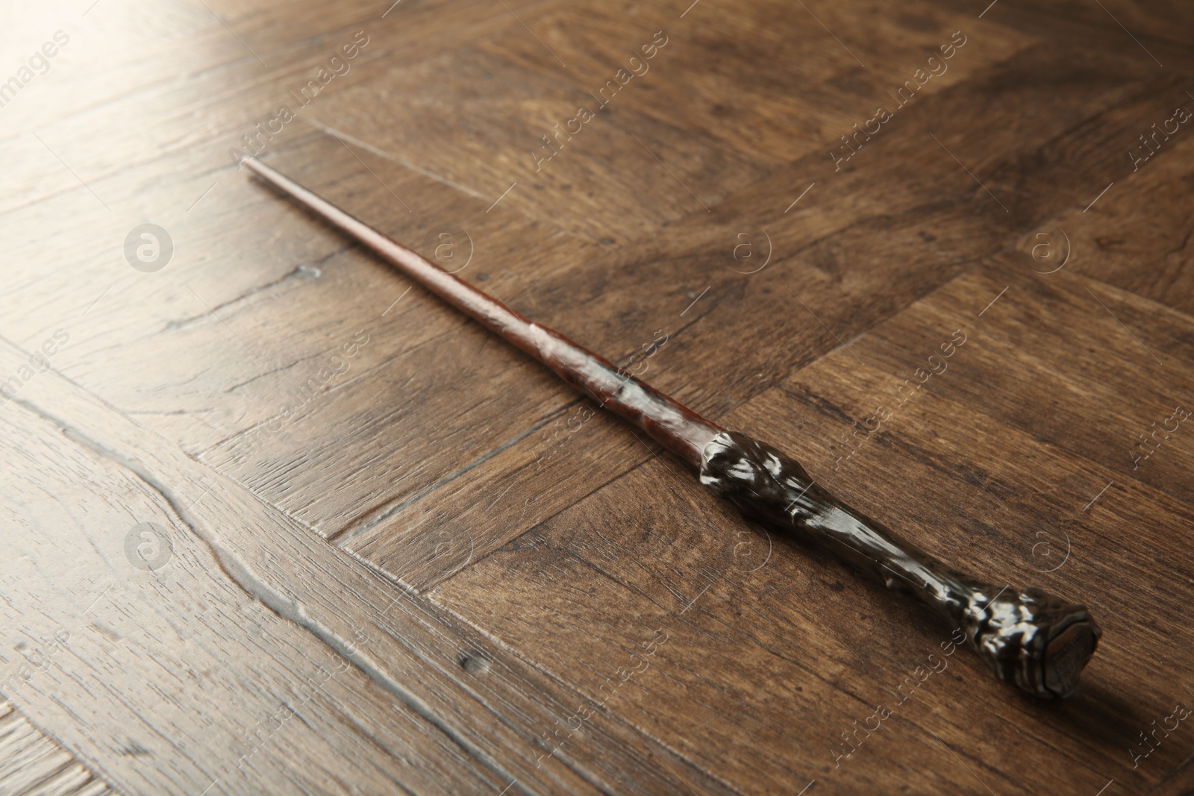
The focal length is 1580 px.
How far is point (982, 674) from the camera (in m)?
0.444
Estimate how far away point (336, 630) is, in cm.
46.3
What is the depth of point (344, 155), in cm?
68.3
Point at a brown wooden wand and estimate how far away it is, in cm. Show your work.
Location: (773, 481)
Edge pixels: (248, 165), (1077, 672)
Size in pixels = sqrt((1077 - 248)^2 + (672 - 165)^2) = 972 px
True size: about 29.0 cm
Depth = focal length * true size / size in pixels = 1580 * 29.0 / 972 = 47.1 cm
